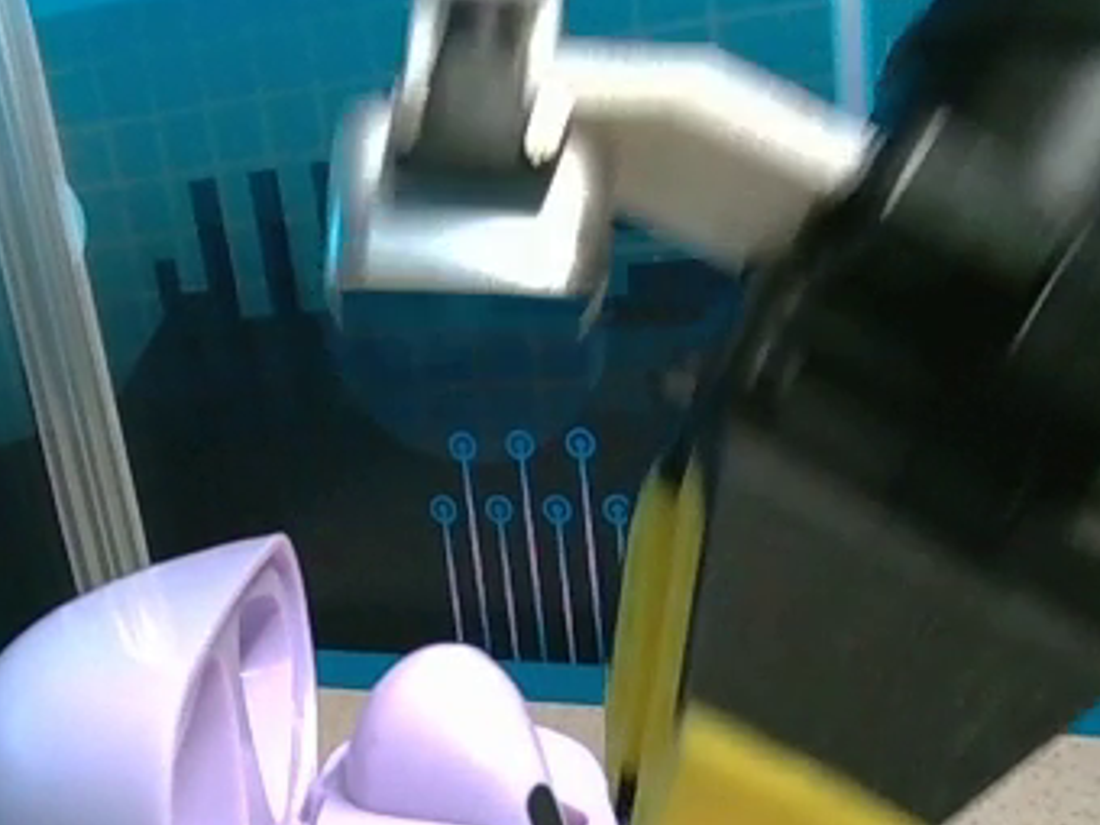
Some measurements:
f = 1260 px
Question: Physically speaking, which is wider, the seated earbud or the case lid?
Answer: case lid

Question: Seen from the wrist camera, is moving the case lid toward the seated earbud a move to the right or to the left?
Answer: right

